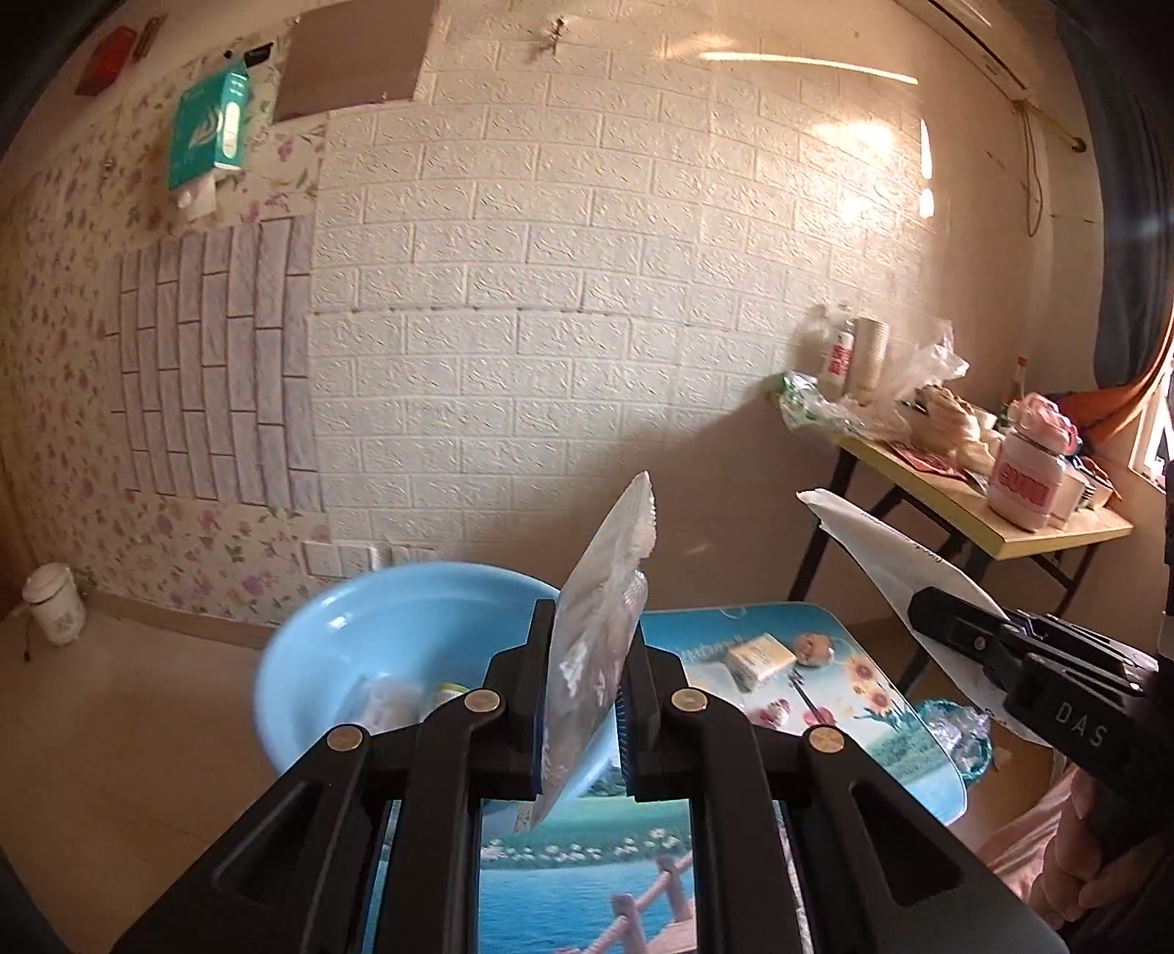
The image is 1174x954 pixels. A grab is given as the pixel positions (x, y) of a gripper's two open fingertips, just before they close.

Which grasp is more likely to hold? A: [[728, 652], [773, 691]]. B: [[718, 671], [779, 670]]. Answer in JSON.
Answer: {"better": "A", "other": "finger_hits_object"}

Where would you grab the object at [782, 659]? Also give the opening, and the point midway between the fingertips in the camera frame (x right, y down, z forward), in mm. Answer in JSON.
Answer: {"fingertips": [[722, 655], [786, 682]], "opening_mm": 74, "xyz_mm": [172, 175, 416]}

